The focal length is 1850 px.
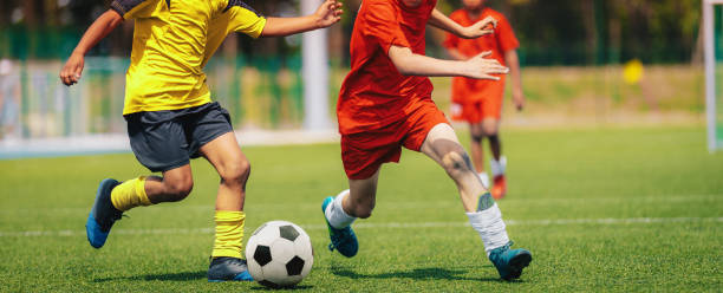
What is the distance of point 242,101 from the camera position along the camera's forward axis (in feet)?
198

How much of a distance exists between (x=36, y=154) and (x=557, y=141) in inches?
526

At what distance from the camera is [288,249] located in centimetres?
980

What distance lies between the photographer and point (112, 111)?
50750mm

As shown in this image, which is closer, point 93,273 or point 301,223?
point 93,273

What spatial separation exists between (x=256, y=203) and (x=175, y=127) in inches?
371

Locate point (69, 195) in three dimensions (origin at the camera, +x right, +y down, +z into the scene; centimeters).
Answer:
(-355, 60, 2247)

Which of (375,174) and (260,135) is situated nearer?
(375,174)

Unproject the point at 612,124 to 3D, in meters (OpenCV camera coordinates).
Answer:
(10.13, -0.88, 74.69)

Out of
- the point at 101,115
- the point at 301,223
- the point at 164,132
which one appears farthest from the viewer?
the point at 101,115

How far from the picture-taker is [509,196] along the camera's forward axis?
798 inches

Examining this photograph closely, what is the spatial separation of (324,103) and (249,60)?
2.98 metres

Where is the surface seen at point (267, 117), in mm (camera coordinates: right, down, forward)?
(-3196, -985, 62969)

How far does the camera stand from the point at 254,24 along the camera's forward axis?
11.2m

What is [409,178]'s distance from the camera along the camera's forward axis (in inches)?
1039

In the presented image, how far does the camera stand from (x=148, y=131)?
34.3 ft

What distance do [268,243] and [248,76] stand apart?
51.8m

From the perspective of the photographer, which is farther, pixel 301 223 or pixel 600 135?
pixel 600 135

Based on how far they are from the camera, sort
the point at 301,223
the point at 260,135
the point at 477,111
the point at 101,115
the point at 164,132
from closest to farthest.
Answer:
the point at 164,132 → the point at 301,223 → the point at 477,111 → the point at 101,115 → the point at 260,135

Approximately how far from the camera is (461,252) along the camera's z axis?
12250 mm

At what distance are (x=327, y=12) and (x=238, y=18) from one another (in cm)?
56

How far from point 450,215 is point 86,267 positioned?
5.91 m

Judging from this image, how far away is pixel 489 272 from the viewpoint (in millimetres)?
10516
